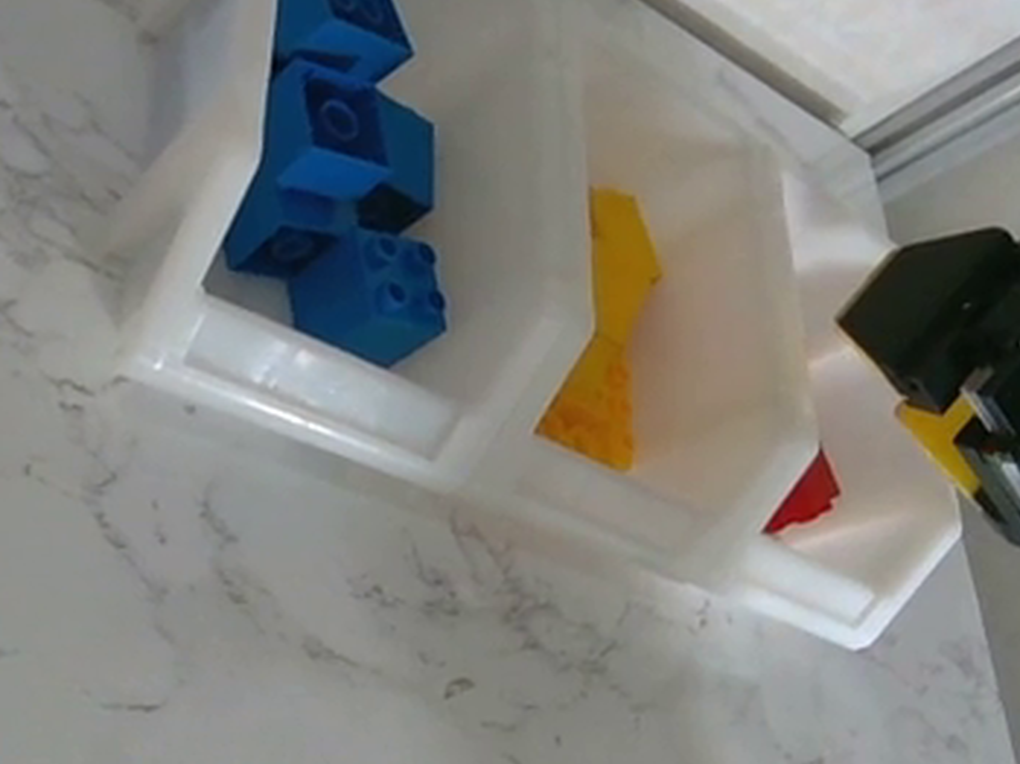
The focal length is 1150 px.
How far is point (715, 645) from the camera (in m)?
0.479
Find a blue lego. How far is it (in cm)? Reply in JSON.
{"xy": [336, 13], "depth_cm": 34.2}
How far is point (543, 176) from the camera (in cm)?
36.2
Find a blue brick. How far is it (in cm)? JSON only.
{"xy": [324, 135], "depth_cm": 34.0}
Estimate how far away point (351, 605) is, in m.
0.363
